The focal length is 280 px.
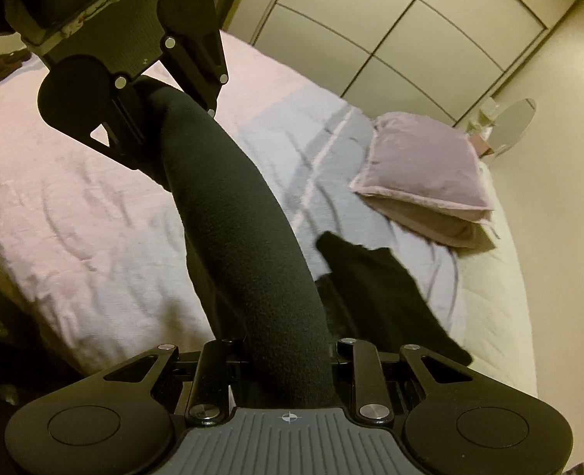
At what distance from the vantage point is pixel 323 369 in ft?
0.28

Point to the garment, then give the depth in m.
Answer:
(243, 238), 0.099 m

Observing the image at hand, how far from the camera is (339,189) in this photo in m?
0.90

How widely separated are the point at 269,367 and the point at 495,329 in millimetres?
763

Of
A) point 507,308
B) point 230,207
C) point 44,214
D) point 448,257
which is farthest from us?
point 448,257

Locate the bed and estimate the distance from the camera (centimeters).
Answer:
[76, 206], 47.9 centimeters

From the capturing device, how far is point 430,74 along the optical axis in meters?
1.72

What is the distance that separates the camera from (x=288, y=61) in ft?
6.75

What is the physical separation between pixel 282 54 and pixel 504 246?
2116 millimetres

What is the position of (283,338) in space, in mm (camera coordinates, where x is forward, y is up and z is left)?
(87, -32, 3)

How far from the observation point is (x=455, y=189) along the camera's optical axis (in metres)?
0.81

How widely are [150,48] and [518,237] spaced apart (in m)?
1.14

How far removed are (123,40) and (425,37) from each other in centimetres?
223.0

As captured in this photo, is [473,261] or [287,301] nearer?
[287,301]

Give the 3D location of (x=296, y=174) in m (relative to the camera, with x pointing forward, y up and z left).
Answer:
(0.858, 0.191, -0.014)

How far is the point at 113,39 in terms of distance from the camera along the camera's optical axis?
133 mm

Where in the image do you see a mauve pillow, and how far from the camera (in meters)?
(421, 172), 0.874 meters

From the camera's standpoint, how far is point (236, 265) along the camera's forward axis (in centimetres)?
9.6

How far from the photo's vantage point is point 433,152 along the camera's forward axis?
93.4 centimetres

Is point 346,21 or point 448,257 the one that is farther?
point 346,21
